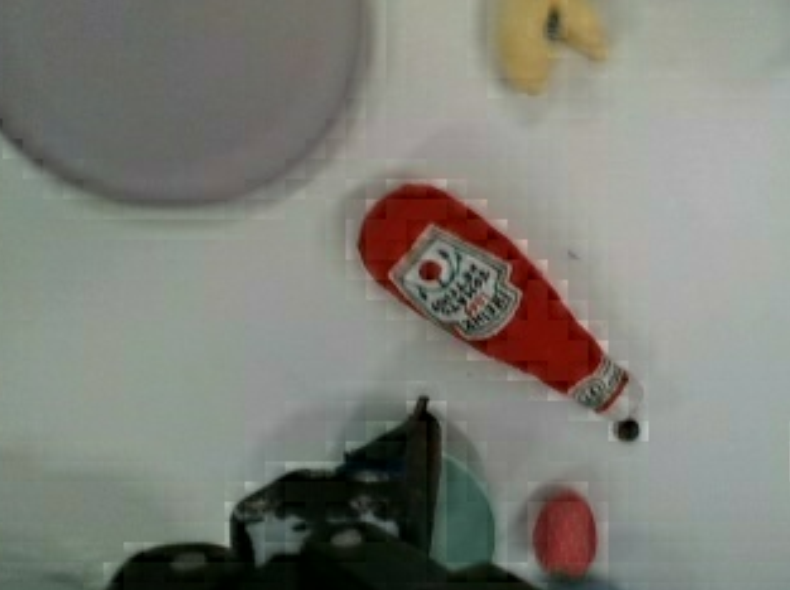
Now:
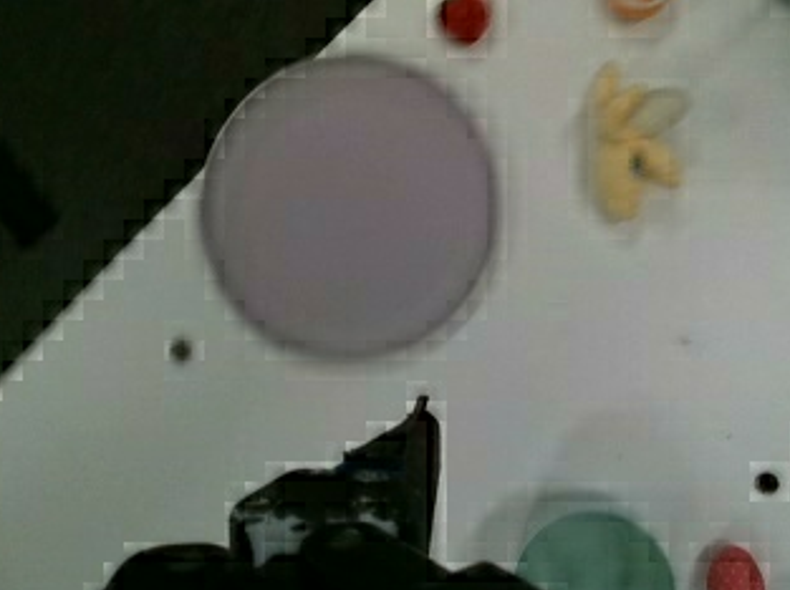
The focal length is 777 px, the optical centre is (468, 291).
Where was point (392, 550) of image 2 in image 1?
on the gripper
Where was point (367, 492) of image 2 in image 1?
on the gripper
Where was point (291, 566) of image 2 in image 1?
on the gripper
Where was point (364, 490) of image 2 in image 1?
on the gripper
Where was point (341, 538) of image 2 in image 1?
on the gripper
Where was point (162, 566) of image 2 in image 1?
on the gripper
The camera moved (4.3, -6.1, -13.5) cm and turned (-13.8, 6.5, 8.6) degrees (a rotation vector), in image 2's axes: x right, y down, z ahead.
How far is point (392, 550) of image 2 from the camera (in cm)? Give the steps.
In image 1: it moves with the camera, so can't triangulate
Estimated depth ≈ 9.8 cm
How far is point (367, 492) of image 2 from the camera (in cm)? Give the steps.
In image 1: it moves with the camera, so can't triangulate
Estimated depth ≈ 11.6 cm
